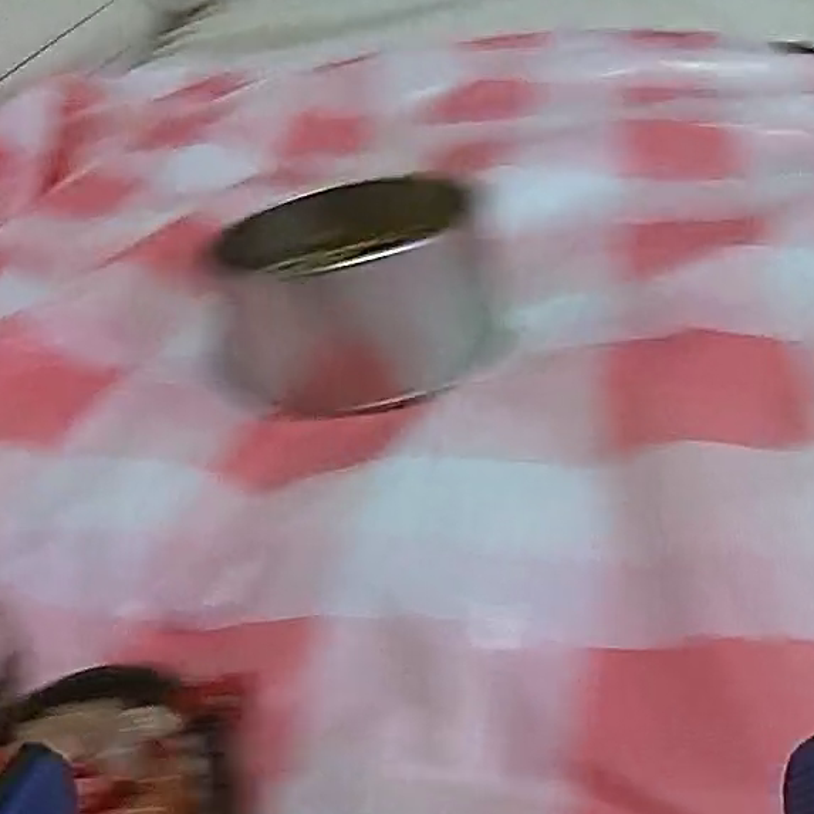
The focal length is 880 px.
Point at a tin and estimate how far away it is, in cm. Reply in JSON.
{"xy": [357, 318], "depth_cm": 25.5}
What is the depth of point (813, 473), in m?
0.189
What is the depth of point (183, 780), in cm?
15.7
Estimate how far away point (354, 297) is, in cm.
25.1
